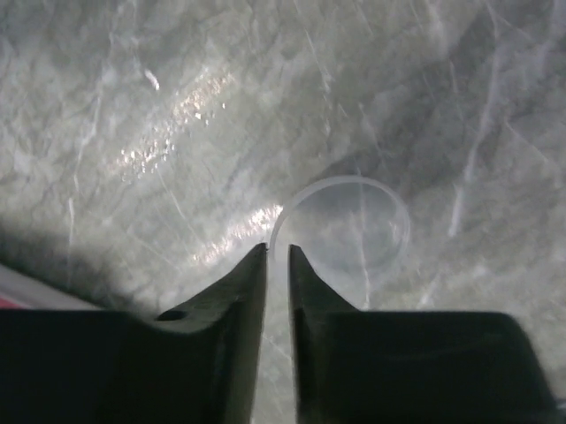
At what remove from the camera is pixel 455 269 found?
0.18 m

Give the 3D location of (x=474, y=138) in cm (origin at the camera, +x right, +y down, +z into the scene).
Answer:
(7.9, -3.1, 14.7)

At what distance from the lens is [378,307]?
0.630 feet

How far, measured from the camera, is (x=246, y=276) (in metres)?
0.11

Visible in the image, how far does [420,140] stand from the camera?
150mm

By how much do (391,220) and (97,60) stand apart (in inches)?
5.97

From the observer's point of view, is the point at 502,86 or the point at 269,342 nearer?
the point at 502,86

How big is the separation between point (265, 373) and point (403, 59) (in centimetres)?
19.9

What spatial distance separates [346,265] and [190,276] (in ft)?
0.29

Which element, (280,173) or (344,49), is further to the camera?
(280,173)

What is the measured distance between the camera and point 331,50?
13.8 centimetres

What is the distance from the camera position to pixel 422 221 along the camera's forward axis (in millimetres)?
166

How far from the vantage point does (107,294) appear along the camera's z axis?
212mm

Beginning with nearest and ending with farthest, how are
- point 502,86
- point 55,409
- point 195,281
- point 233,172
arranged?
point 55,409 → point 502,86 → point 233,172 → point 195,281

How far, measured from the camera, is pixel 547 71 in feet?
0.44

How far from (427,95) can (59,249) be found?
212 mm

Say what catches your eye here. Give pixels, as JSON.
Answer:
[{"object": "clear round lid", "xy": [354, 231]}]

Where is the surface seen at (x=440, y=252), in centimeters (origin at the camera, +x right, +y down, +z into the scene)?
(7.5, 2.1, 17.2)
